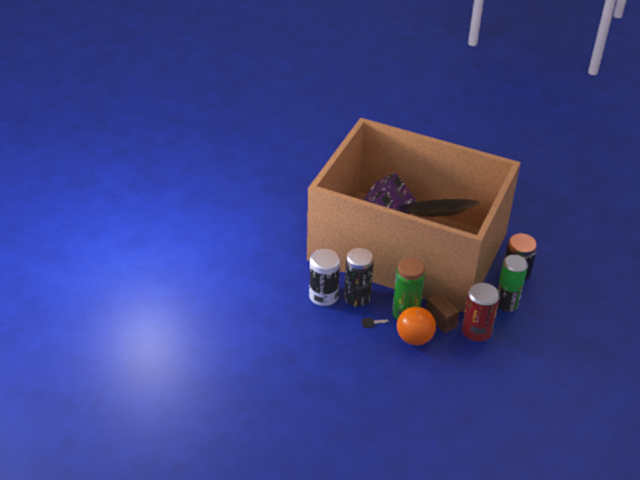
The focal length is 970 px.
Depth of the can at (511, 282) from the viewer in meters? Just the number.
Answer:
2.12
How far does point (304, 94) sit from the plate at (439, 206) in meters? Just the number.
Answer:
0.69
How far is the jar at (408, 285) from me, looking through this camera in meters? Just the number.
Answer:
2.07
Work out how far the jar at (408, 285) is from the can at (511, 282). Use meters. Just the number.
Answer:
0.23
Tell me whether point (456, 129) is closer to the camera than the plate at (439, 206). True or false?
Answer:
false
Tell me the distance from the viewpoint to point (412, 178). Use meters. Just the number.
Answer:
2.38
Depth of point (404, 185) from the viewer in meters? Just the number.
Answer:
2.33
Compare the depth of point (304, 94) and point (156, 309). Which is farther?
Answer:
point (304, 94)
